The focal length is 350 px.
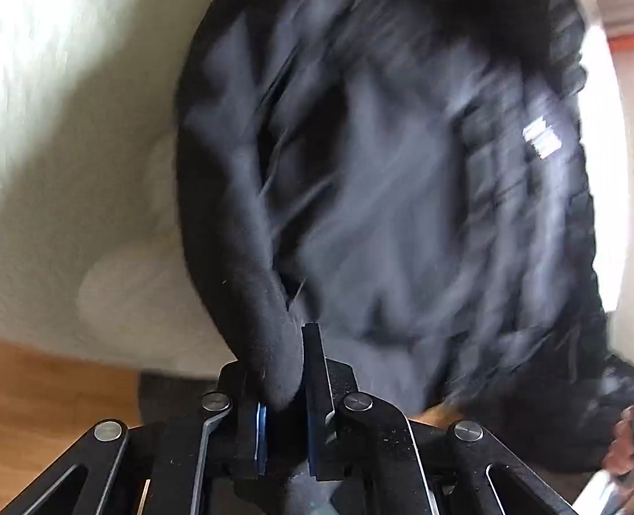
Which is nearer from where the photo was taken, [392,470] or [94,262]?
[392,470]

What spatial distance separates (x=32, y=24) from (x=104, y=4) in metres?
0.043

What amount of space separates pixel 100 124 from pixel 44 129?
3.0 cm

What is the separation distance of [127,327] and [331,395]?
13.5 cm

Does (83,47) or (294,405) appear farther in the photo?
(83,47)

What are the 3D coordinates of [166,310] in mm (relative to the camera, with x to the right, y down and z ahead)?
(-80, 29, 174)

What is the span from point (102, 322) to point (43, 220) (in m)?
0.062

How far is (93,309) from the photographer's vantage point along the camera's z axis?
15.4cm

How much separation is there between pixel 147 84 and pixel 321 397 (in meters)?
0.157

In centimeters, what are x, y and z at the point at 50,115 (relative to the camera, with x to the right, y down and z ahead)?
(-12.9, -6.8, 12.4)

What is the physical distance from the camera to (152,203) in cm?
15.9

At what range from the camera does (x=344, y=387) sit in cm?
8.6

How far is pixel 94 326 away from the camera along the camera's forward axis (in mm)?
157

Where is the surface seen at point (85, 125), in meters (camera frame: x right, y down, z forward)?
(-0.111, -0.062, 0.134)

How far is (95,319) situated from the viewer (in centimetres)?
15.6

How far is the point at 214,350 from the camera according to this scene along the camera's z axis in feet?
0.639

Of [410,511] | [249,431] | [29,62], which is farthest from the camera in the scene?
[29,62]

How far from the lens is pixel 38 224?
13.2cm

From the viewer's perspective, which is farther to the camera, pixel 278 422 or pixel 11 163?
pixel 11 163

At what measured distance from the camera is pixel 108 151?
14.2cm

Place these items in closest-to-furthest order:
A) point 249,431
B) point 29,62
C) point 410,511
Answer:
point 410,511
point 249,431
point 29,62

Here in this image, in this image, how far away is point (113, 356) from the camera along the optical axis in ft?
0.559

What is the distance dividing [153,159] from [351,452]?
15.1 cm
